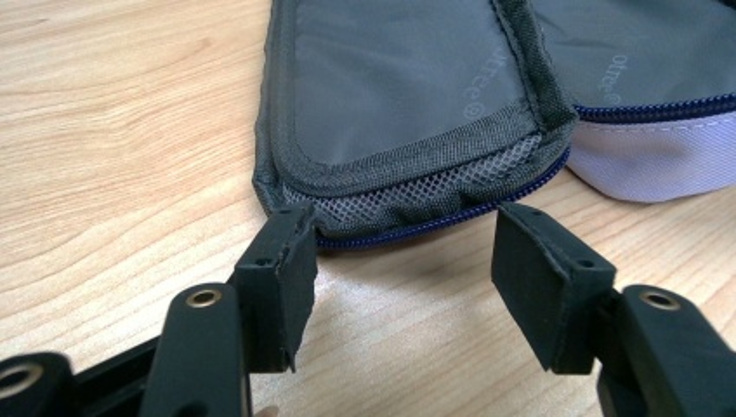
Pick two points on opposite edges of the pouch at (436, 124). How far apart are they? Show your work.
Physical size ≈ 9.8 cm
Opposite edges: (257, 124), (571, 124)
Size in pixels = 571 - 257 = 314 px
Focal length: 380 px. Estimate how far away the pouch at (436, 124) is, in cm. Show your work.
Distance from the camera = focal length · physical size / size in pixels = 380 · 9.8 / 314 = 11.9 cm
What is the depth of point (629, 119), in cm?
10.5
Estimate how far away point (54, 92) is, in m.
0.17
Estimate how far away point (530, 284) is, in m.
0.08
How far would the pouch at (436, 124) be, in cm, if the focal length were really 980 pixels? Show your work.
Distance from the camera = focal length · physical size / size in pixels = 980 · 9.8 / 314 = 30.6 cm
